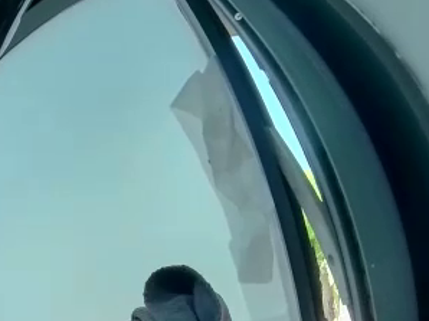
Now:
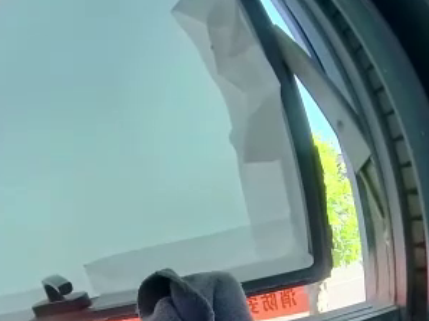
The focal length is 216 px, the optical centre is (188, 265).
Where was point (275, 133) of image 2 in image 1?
[269, 261]
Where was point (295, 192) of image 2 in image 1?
[291, 295]
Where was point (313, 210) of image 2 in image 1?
[306, 311]
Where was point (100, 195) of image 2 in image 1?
[110, 291]
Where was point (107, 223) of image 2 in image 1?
[117, 316]
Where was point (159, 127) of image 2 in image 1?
[161, 232]
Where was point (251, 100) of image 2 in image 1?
[245, 228]
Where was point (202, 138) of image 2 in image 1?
[202, 244]
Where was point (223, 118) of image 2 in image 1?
[222, 224]
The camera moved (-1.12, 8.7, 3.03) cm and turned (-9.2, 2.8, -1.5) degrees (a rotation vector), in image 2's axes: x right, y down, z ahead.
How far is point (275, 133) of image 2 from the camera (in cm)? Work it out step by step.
Match in image 1: (269, 261)
Lens distortion: too large to triangulate
Estimated depth ≈ 17.4 cm
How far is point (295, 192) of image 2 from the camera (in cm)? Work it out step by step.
Match in image 1: (291, 295)
Lens distortion: too large to triangulate
Estimated depth ≈ 23.7 cm
